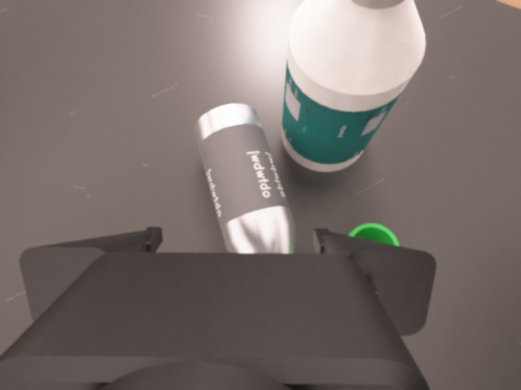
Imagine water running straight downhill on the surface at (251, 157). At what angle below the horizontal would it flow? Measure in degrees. About 20°.
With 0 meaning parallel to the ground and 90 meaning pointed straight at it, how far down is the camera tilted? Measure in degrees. About 73°.
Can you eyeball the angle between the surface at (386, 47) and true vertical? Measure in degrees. About 35°.
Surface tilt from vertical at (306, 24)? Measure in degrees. About 35°.
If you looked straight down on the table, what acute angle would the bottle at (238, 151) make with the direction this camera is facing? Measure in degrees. About 12°.
